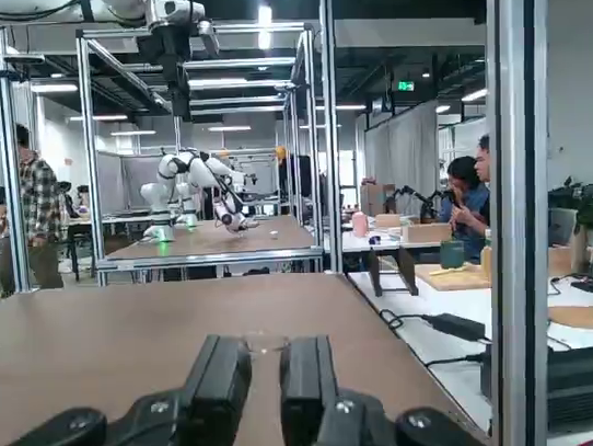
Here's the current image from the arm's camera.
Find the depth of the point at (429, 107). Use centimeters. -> About 607.1 cm.
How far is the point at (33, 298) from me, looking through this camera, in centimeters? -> About 145.8 cm.
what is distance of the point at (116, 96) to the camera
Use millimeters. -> About 5564 mm.
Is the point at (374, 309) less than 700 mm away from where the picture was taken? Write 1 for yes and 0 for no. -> 0
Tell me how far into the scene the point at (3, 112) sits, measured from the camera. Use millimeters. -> About 1559 mm.
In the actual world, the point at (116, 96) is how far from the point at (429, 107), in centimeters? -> About 431.6 cm.
